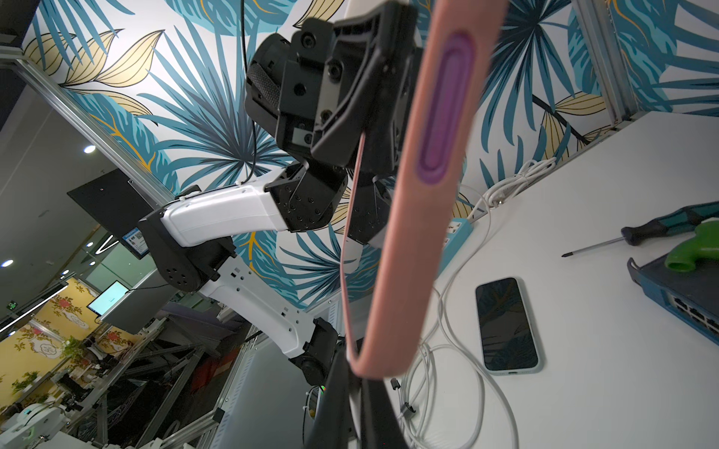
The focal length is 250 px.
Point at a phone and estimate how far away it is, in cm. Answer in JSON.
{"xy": [510, 353], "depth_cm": 36.0}
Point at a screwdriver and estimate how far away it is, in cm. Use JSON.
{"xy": [633, 234], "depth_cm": 34.8}
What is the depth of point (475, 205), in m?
0.623
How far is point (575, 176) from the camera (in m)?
0.512
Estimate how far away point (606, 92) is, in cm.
55.6
